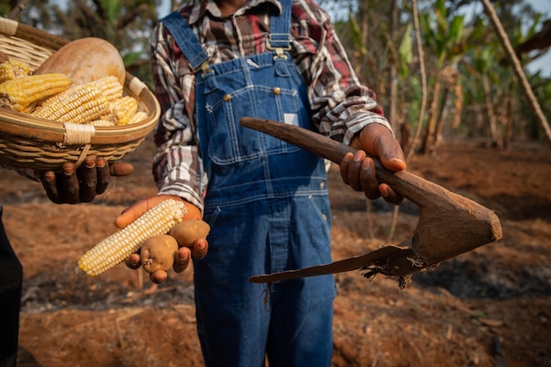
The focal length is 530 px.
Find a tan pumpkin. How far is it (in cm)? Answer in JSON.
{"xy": [85, 61], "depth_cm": 106.4}
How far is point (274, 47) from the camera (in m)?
1.002
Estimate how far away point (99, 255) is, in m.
0.818
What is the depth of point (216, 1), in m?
1.042
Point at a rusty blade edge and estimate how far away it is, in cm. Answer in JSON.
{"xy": [340, 265], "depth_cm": 77.6}
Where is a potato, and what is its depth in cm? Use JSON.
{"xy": [190, 231], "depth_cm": 80.0}
